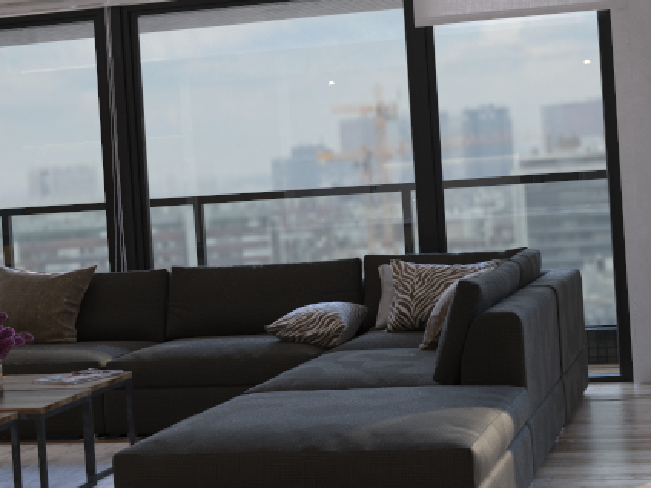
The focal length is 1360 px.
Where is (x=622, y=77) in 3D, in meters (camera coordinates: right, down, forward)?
(1.42, -0.79, 6.41)

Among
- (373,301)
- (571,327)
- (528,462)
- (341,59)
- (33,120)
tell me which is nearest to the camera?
(528,462)

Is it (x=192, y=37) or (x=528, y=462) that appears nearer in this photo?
(x=528, y=462)

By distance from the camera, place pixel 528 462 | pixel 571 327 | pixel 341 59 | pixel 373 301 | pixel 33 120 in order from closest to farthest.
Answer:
pixel 528 462 → pixel 571 327 → pixel 373 301 → pixel 341 59 → pixel 33 120

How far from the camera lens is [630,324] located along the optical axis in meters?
6.46

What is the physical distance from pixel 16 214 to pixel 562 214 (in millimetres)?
2944

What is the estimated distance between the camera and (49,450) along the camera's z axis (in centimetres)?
576

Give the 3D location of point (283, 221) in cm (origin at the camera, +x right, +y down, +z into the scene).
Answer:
(-22, -12, 701)

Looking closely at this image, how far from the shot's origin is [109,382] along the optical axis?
518cm

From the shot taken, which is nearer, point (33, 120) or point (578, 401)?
point (578, 401)

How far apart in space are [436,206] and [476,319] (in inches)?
92.8

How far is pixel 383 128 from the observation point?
269 inches

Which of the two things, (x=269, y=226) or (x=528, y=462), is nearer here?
(x=528, y=462)

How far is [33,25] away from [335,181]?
1.87 metres

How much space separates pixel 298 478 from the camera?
140 inches

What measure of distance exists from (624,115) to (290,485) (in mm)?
3448

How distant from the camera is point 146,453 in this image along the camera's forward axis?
3706 mm

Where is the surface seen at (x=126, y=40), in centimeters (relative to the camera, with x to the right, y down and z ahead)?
(-104, -107, 716)

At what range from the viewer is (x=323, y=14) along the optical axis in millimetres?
6890

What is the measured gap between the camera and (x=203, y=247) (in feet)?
23.4

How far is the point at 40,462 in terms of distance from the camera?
15.0 ft

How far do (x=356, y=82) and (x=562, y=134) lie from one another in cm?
107

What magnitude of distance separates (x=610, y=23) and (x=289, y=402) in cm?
314
